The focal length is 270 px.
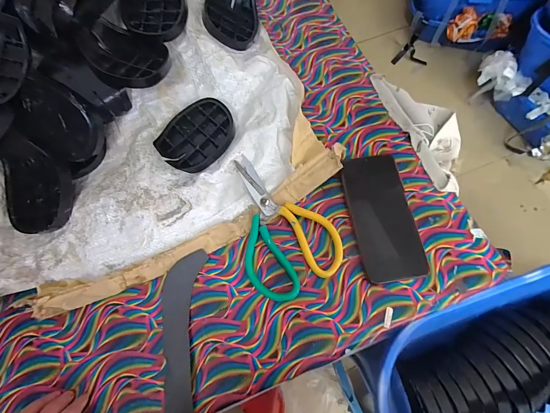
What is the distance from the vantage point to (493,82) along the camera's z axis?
1.082 metres

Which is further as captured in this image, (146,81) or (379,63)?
(379,63)

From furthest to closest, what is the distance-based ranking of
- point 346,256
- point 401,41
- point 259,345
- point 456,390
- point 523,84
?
point 401,41 → point 523,84 → point 456,390 → point 346,256 → point 259,345

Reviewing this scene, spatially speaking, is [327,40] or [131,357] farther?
[327,40]

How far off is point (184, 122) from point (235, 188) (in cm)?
13.3

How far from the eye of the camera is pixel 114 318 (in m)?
0.324

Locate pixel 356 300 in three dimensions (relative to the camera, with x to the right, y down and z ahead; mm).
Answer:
(96, 111, 321)

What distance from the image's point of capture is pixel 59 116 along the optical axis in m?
0.350

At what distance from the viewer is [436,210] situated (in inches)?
13.96

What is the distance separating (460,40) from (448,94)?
0.227m

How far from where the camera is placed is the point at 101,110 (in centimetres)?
37.6

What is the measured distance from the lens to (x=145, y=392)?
29.8 centimetres

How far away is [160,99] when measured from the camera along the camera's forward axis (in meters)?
0.404

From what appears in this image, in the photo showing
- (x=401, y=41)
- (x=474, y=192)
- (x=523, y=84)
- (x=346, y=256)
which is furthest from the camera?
(x=401, y=41)

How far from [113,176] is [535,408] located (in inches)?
27.15

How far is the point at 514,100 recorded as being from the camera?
108.3 cm

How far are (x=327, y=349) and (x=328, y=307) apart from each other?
0.145ft

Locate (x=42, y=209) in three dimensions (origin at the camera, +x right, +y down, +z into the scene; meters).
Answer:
(-0.319, 0.003, 0.372)

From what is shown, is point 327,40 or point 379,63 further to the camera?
point 379,63

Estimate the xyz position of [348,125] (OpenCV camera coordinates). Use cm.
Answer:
(10.9, -11.9, 40.1)

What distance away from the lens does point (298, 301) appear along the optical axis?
1.058 ft

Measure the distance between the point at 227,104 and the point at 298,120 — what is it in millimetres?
126

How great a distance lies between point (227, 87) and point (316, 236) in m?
0.264
